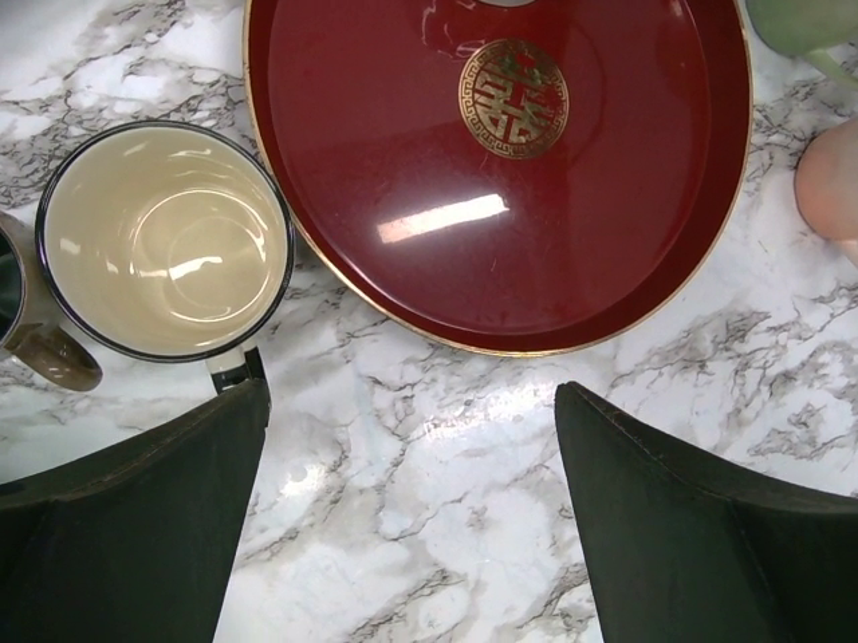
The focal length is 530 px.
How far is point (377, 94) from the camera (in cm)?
29.0
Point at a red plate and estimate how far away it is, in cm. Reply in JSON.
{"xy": [516, 177], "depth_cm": 31.3}
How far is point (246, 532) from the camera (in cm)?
28.9
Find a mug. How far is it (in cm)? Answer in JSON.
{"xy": [165, 237], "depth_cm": 26.9}
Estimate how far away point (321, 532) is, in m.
0.30
